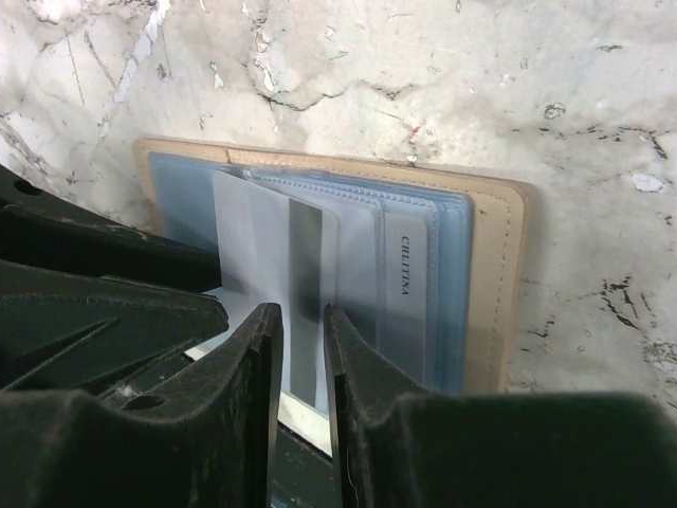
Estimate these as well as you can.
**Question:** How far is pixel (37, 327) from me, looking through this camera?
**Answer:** Looks like 14.2 centimeters.

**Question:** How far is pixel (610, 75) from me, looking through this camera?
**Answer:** Looks like 9.2 centimeters.

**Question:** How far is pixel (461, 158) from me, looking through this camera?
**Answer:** Looks like 11.6 centimeters.

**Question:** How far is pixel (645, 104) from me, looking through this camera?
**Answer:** Looks like 9.1 centimeters.

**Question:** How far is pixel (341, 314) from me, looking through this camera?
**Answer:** Looks like 13.1 centimeters.

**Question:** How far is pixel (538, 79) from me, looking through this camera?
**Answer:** Looks like 9.9 centimeters.

